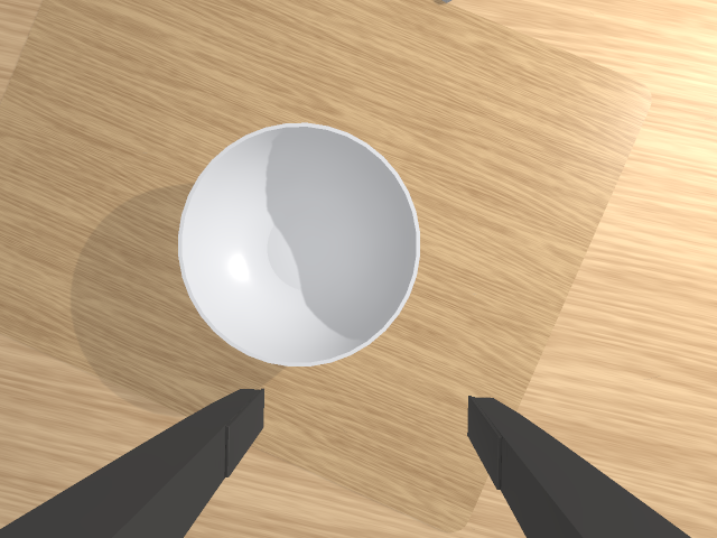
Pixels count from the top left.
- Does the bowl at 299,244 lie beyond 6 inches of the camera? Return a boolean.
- True
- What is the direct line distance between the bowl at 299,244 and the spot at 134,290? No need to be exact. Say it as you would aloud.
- Six inches.
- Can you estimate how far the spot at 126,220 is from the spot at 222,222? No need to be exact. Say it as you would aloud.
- Four inches.
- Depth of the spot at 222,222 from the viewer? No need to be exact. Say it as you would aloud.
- Thirteen inches.
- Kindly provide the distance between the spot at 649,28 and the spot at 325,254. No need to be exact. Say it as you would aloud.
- Fourteen inches.
